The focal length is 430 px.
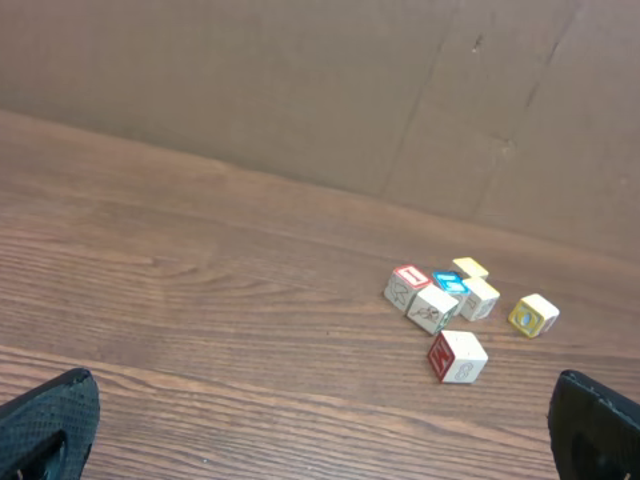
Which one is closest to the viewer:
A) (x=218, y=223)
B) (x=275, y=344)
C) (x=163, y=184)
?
(x=275, y=344)

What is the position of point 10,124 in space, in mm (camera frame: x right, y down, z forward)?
(-380, -141, 523)

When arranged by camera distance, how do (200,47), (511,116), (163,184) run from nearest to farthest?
(163,184) < (200,47) < (511,116)

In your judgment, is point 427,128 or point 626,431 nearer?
point 626,431

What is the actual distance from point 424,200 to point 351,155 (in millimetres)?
131

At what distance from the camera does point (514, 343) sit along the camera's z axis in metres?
0.42

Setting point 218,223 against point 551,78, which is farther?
point 551,78

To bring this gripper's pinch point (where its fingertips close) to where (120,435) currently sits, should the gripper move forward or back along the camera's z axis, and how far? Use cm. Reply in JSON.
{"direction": "forward", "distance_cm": 14.6}

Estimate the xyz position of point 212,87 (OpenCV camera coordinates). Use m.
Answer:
(-0.139, -0.198, 0.559)

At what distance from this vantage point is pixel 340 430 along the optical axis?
0.28 m

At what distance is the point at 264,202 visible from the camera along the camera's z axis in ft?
1.74

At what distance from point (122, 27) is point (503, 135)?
51.2 cm

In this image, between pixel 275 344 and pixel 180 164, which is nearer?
pixel 275 344

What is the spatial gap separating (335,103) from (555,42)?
0.28 m

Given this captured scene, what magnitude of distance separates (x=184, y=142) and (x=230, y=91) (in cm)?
9.7

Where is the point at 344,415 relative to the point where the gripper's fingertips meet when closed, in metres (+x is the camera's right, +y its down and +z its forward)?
(0.018, 0.086, 0.200)

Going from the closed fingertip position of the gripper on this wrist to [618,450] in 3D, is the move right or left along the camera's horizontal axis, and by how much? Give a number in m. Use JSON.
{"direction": "right", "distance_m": 0.049}

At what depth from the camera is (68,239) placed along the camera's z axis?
1.218 ft

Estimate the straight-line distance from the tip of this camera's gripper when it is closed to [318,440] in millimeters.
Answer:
200

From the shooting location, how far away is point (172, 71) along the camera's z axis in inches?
21.65

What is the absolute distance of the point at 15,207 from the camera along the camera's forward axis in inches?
15.32

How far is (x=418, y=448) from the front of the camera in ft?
0.94

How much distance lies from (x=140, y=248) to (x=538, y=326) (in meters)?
0.39

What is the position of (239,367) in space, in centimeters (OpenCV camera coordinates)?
(-5.7, 9.0, 30.4)

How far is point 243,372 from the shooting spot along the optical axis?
0.30 metres

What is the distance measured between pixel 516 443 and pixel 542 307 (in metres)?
0.16

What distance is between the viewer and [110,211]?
423 millimetres
